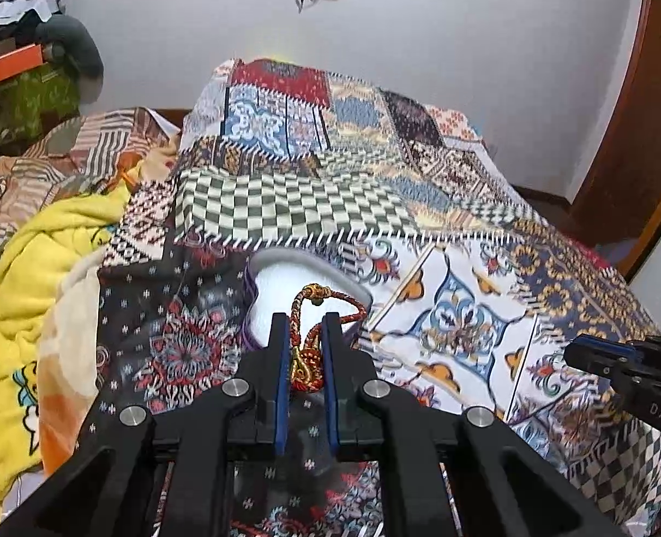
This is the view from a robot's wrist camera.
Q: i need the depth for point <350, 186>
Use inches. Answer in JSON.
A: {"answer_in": 15.3}
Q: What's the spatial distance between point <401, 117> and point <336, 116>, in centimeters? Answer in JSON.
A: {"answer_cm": 17.5}
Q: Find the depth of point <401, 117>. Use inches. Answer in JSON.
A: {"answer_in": 29.7}
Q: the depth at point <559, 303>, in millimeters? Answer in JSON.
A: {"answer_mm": 299}
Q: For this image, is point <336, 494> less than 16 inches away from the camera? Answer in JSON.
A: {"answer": true}
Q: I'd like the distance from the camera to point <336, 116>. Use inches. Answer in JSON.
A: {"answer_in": 27.5}
